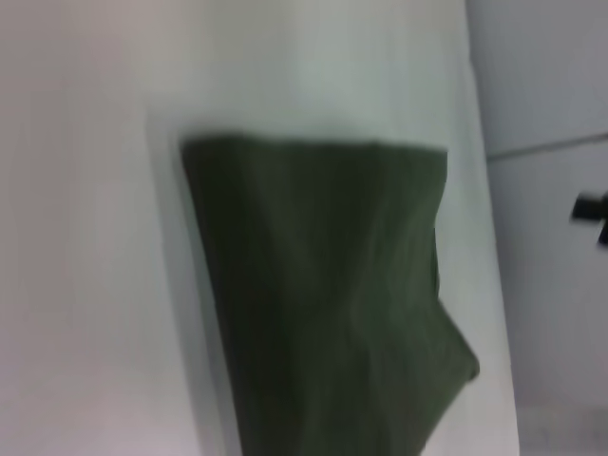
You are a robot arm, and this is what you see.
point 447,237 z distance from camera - 613 mm
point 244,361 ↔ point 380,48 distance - 348 mm
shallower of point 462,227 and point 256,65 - Point 256,65
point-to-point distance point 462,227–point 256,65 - 400 mm
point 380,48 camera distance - 523 mm
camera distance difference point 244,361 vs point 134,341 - 48 mm
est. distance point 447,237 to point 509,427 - 278 mm
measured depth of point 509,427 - 719 mm
